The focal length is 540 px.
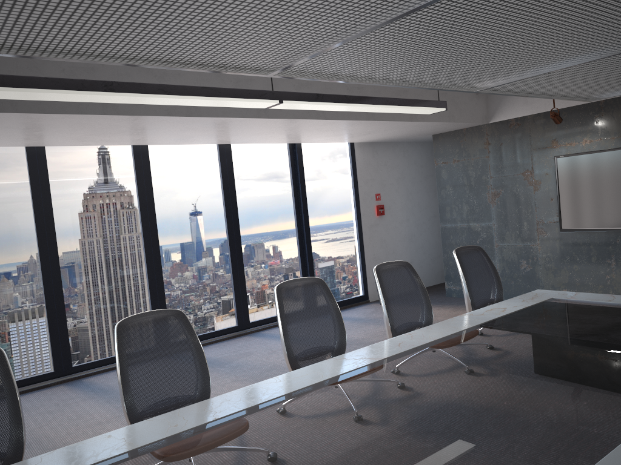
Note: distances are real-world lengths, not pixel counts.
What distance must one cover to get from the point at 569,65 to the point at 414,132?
15.5 ft

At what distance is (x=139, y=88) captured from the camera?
11.2 ft

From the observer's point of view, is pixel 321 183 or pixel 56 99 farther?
pixel 321 183

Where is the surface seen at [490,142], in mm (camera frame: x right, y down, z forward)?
(2523, -1263, 7545)

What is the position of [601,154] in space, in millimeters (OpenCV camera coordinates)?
(3400, -916, 6275)

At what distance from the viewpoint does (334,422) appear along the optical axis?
2256 mm

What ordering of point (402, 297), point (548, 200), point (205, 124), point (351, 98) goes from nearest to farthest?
point (402, 297), point (351, 98), point (205, 124), point (548, 200)

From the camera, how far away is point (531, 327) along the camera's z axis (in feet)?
11.2

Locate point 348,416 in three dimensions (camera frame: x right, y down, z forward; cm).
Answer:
(16, 79, 230)

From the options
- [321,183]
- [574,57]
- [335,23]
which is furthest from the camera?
[321,183]

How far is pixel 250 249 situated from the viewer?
291 inches

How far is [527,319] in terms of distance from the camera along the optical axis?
11.9 ft

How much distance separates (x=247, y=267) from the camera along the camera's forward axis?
7.37m

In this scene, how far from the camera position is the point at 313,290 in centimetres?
366

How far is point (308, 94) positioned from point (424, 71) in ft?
4.97

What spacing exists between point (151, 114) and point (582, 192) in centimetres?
505

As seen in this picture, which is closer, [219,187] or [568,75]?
[568,75]

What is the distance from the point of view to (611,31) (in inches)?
96.2

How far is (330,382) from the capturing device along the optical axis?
2.75 meters

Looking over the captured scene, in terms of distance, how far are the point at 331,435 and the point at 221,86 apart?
3675mm

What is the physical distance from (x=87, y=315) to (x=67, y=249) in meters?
0.77

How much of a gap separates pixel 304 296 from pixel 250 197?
13.1ft
